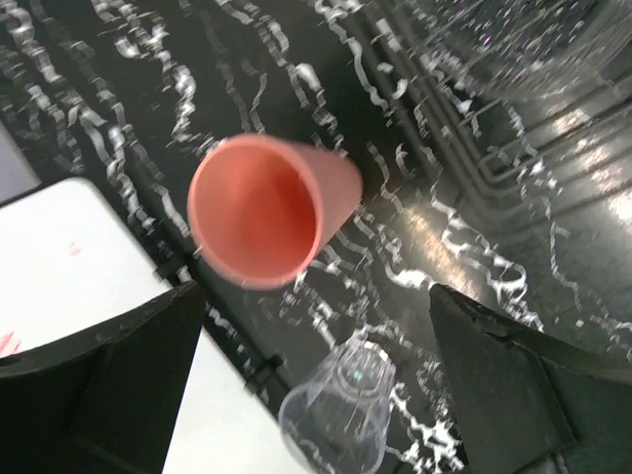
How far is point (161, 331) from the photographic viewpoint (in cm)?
10.9

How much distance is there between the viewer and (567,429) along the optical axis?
0.218 ft

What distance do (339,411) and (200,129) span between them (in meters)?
0.28

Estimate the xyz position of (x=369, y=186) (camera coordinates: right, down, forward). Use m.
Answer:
(0.045, -0.042, 0.331)

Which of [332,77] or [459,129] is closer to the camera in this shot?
[459,129]

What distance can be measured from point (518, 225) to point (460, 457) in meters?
0.22

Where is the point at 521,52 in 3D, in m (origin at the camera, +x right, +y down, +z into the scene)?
(0.141, -0.126, 0.269)

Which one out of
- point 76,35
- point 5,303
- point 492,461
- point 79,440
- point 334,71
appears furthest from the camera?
point 76,35

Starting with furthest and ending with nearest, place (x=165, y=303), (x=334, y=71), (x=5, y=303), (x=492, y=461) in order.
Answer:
1. (x=5, y=303)
2. (x=334, y=71)
3. (x=165, y=303)
4. (x=492, y=461)

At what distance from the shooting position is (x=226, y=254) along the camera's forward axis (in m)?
0.26

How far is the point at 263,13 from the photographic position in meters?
0.33

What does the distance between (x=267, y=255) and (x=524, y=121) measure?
203mm

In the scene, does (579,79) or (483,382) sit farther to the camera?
(579,79)

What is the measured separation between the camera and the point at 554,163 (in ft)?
0.91

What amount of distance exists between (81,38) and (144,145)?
128mm

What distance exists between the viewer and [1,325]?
34.5 cm

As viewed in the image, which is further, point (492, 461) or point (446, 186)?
point (446, 186)

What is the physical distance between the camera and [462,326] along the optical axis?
0.378ft

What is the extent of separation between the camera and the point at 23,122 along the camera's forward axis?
0.47 m

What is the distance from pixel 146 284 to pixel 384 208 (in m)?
0.25

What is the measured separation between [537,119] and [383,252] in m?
0.15

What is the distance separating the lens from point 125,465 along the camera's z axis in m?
0.09

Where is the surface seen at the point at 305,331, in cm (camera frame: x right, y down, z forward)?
(-1.0, 9.2, 38.9)
